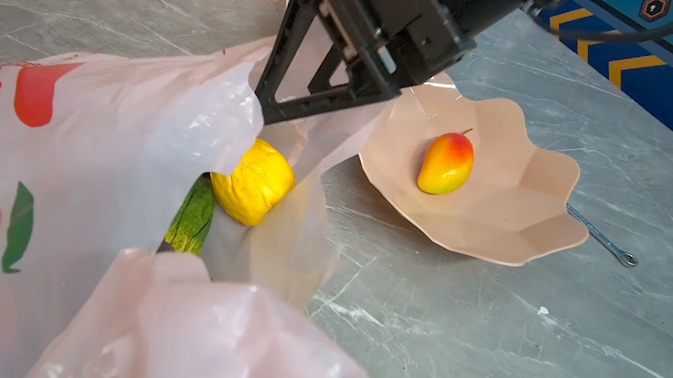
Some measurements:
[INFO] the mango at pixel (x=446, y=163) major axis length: 0.077m
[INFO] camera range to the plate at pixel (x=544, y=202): 0.395m
